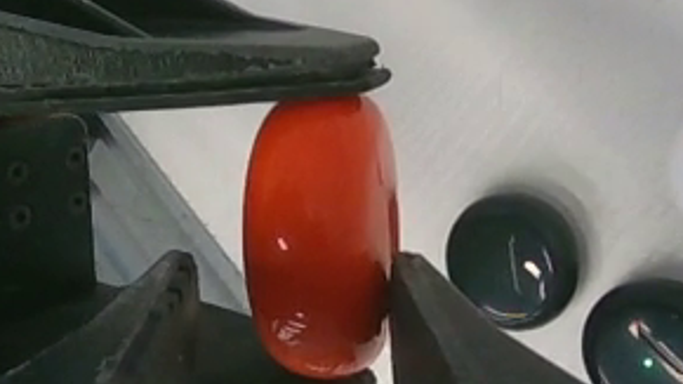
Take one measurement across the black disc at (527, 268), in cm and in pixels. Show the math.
Physical size ≈ 4.6 cm
Edge pixels: (468, 209), (563, 304)
Apparent size = √((563 − 468)² + (304 − 209)²) = 134 px
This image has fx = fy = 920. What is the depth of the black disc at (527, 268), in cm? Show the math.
Depth = focal length × physical size ÷ apparent size = 920 × 4.6 ÷ 134 = 31.6 cm
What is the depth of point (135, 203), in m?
0.463
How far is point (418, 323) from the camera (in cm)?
11.3
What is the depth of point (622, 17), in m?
0.304
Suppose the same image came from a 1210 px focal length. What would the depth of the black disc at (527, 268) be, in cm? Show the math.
Depth = focal length × physical size ÷ apparent size = 1210 × 4.6 ÷ 134 = 41.5 cm
